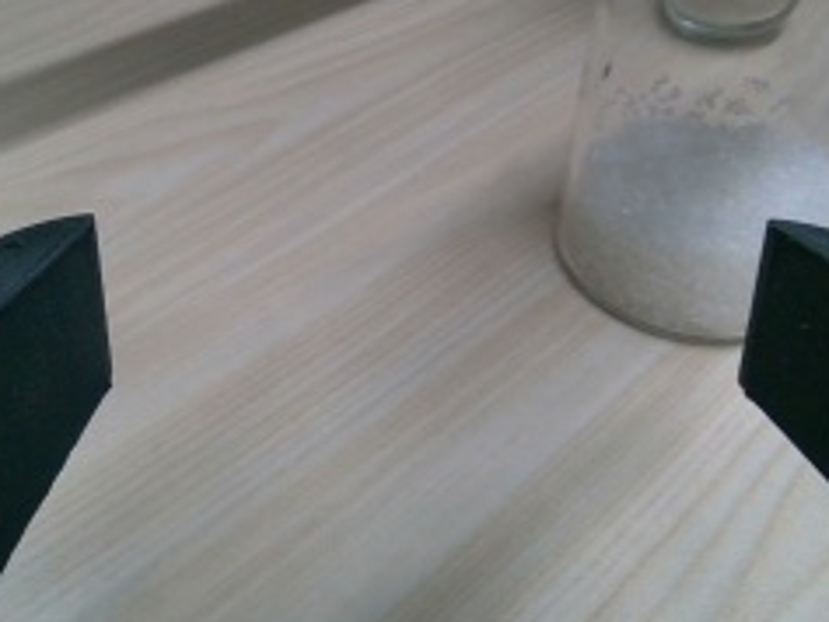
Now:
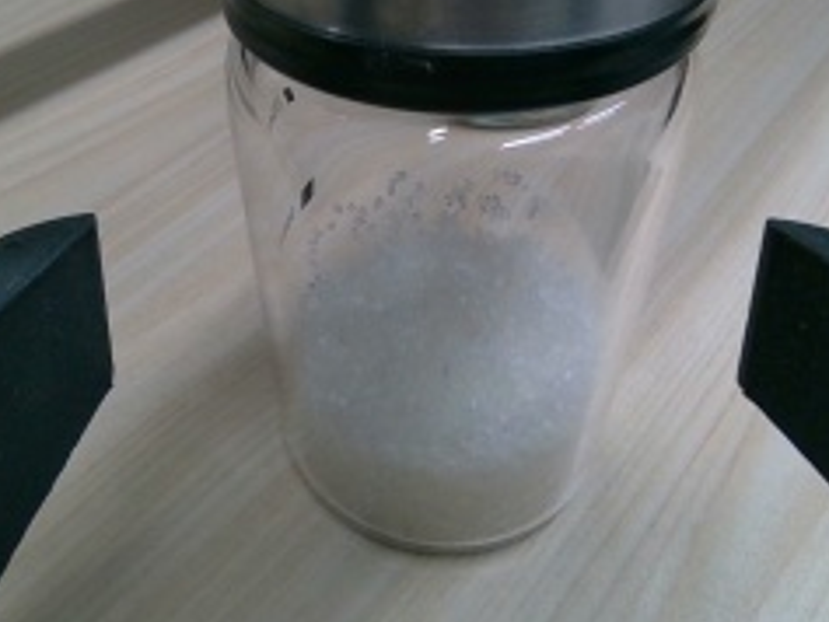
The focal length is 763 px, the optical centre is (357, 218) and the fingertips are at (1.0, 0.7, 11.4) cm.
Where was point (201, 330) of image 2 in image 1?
[474, 192]
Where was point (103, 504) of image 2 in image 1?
[420, 295]
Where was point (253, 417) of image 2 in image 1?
[531, 249]
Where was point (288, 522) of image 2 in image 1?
[573, 314]
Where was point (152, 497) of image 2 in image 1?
[461, 294]
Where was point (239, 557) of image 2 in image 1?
[537, 332]
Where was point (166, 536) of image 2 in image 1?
[478, 316]
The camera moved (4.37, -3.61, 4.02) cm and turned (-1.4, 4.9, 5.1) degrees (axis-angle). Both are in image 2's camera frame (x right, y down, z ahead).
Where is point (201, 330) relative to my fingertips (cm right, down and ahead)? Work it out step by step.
In image 1: (474, 192)
Lens distortion: small
With the camera's turn undone = (474, 192) rotated by (1.4, -4.9, -5.1) degrees = (405, 166)
Shift in x = 405 - 201 = 204 px
Pixels from centre = 405 - 357 = 48 px
Depth = (focal length * move right - pixels from centre * move ahead) / shift = (763 * 4.37 - 48 * 4.02) / 204 = (3334.31 - 192.96) / 204 = 3141.35 / 204 = 15.4 cm
Right of the camera = (x - centre x) * depth / focal length = (201 - 357) * 15.4 / 763 = -3.1 cm
Down from the camera = (y - centre y) * depth / focal length = (330 - 218) * 15.4 / 763 = 2.3 cm
Offset = (right, down, depth) - fingertips = (-3.1, 2.3, 15.4) - (1.0, 0.7, 11.4) = (-4.1, 1.6, 4.0) cm
If I closed now, would that point be between the fingertips? no
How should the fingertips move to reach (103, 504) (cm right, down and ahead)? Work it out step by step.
In image 1: (420, 295)
Lens distortion: small
With the camera's turn undone = (420, 295) rotated by (1.4, -4.9, -5.1) degrees = (360, 273)
Shift in x = 360 - 103 = 257 px
Pixels from centre = 360 - 357 = 3 px
Depth = (focal length * move right - pixels from centre * move ahead) / shift = (763 * 4.37 - 3 * 4.02) / 257 = (3334.31 - 12.06) / 257 = 3322.25 / 257 = 12.9 cm
Right of the camera = (x - centre x) * depth / focal length = (103 - 357) * 12.9 / 763 = -4.3 cm
Down from the camera = (y - centre y) * depth / focal length = (504 - 218) * 12.9 / 763 = 4.8 cm
Offset = (right, down, depth) - fingertips = (-4.3, 4.8, 12.9) - (1.0, 0.7, 11.4) = (-5.3, 4.1, 1.5) cm
If I closed now, would that point be between the fingertips? no
